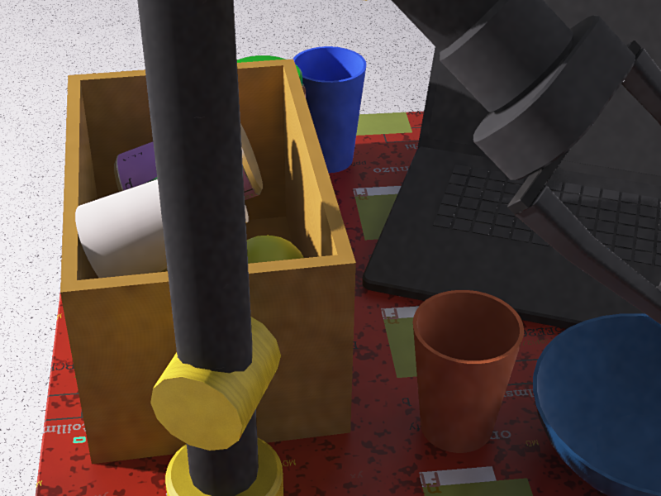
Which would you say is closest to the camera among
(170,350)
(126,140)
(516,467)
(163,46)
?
(163,46)

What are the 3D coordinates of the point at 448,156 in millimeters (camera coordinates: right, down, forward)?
(124, -96, 1154)

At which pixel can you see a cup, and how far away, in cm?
(460, 384), 78.7 cm

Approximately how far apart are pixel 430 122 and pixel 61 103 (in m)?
1.607

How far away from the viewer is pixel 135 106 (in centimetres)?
97.9

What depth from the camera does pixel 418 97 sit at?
261.9 centimetres

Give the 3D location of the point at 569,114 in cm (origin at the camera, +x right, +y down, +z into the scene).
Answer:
(10.9, -6.1, 49.8)

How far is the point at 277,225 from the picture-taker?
107.0 centimetres

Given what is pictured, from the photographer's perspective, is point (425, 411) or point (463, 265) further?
point (463, 265)

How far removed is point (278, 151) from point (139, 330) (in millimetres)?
323

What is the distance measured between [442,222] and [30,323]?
112.2 cm

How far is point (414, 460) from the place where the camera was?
83.7 cm

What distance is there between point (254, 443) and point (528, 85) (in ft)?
1.164

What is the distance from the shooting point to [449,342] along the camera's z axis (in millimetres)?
854

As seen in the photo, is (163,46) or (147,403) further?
(147,403)

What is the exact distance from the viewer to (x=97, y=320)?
2.452ft

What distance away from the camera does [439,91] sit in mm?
1161

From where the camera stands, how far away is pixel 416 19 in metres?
0.518
